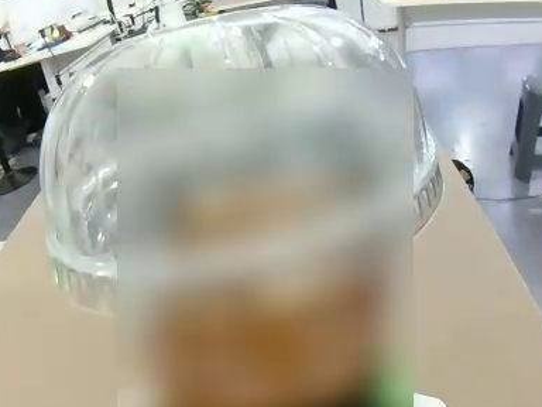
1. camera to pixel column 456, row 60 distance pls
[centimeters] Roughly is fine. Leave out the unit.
375
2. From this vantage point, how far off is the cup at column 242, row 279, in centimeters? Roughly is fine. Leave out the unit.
8
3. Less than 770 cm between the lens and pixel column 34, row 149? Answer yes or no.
Yes.
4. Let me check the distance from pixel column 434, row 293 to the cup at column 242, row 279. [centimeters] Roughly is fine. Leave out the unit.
38
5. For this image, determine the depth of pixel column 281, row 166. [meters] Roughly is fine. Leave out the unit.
0.08
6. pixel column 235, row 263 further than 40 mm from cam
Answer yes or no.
Yes.
